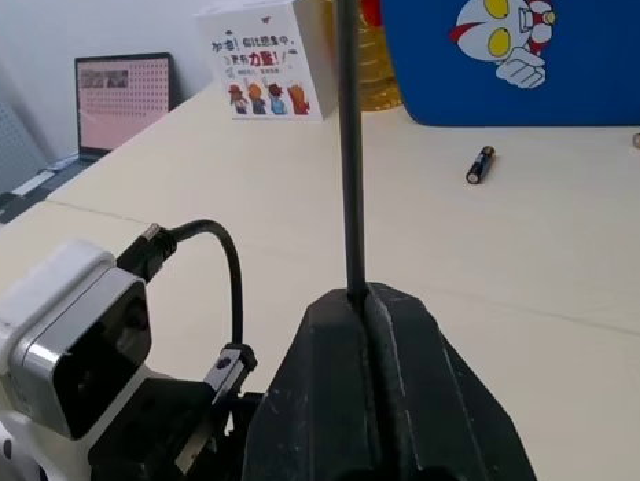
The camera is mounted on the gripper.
<question>Tell me the distance from the viewpoint to the spot at (257, 61). Report lengths in mm. Format: JSON</question>
<answer>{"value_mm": 701}</answer>
<question>Tell me the distance from the viewpoint to the spot at (179, 52). Report lengths in mm. Format: JSON</question>
<answer>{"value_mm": 973}</answer>
<question>Tell me the distance from the viewpoint to the spot at (265, 24). Report lengths in mm. Format: JSON</question>
<answer>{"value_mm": 664}</answer>
<question>Tell me the distance from the viewpoint to the spot at (436, 389). Report lengths in mm. Format: JSON</question>
<answer>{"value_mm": 66}</answer>
<question>Tell me the distance from the viewpoint to the spot at (503, 18). Report lengths in mm. Format: JSON</question>
<answer>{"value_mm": 502}</answer>
